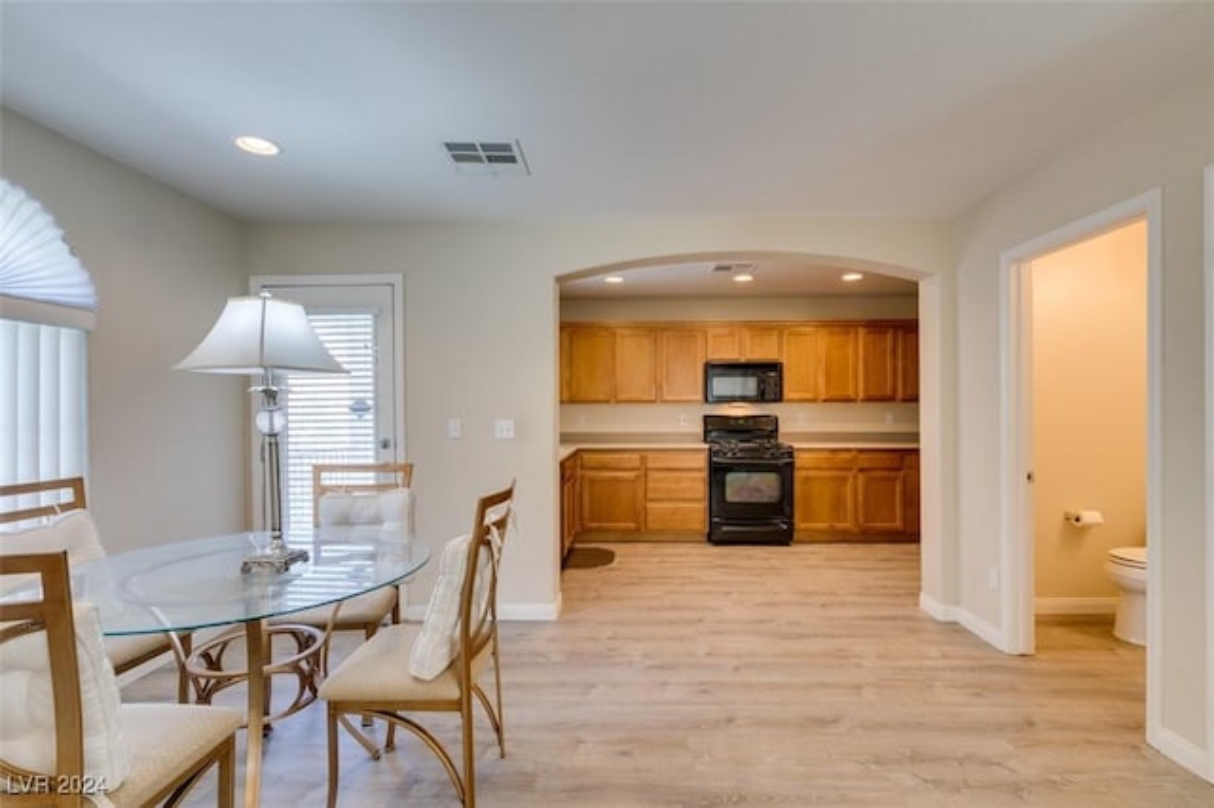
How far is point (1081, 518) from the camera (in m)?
3.199
